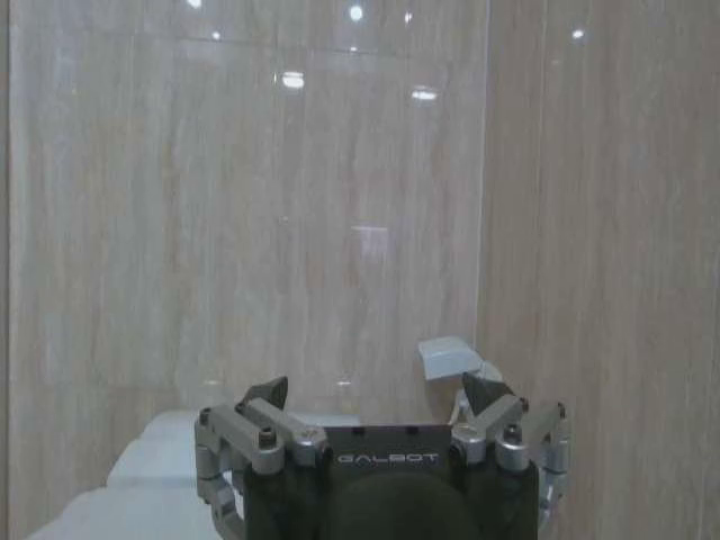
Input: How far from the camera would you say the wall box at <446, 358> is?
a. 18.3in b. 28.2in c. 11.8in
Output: b
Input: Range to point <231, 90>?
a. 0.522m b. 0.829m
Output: b
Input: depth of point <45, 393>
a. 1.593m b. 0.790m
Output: b
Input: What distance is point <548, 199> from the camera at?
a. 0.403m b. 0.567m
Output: b
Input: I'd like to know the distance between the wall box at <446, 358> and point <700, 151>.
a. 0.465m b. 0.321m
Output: a
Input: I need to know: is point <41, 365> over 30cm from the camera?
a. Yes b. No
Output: a
